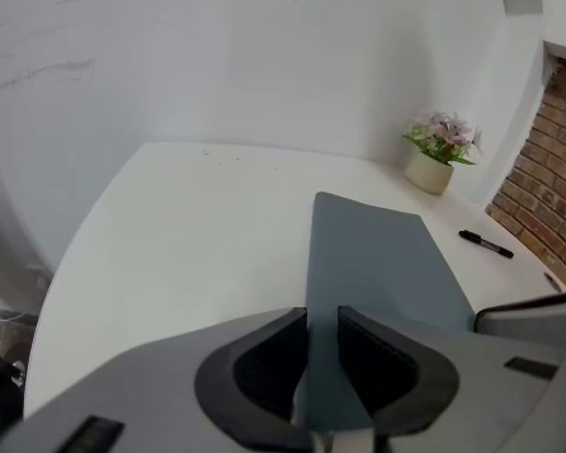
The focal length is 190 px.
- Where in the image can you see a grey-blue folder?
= (377,260)
